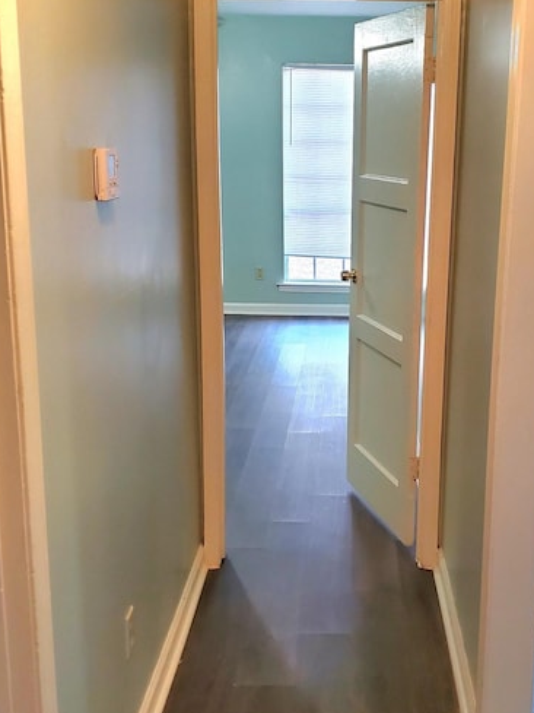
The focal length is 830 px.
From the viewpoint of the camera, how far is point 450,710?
91.1 inches

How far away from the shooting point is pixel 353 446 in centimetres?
373

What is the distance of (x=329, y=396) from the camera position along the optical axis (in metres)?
5.20

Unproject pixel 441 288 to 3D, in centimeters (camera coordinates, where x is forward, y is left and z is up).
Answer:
(287, -61, 24)

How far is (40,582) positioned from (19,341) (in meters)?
0.42

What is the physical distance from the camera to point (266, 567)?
3.15 meters

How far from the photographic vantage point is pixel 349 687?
2436 mm

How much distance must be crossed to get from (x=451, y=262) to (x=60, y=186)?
5.45 ft

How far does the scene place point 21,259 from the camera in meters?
1.34

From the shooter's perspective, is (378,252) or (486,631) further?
(378,252)

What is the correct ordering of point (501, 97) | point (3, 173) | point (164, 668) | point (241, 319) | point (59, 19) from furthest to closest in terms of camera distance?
point (241, 319) > point (164, 668) > point (501, 97) > point (59, 19) > point (3, 173)

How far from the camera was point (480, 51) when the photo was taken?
7.72 ft

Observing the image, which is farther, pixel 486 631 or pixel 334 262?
pixel 334 262

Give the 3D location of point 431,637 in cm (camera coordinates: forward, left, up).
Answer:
(267, -53, -91)

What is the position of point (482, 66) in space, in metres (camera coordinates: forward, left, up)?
(2.33, -0.61, 0.82)

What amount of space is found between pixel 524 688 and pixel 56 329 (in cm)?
145

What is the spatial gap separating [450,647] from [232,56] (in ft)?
18.9

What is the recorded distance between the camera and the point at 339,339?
6664 mm

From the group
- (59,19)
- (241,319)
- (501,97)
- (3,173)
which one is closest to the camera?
(3,173)

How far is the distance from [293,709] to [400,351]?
1363mm

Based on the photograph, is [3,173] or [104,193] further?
[104,193]

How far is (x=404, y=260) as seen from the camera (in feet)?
9.98

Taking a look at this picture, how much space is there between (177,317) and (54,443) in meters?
1.15
